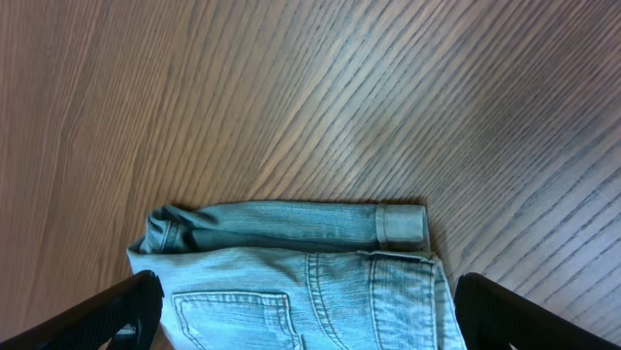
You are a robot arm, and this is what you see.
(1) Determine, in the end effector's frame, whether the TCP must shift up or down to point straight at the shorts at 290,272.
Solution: down
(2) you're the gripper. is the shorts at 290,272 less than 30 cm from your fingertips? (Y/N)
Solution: Y
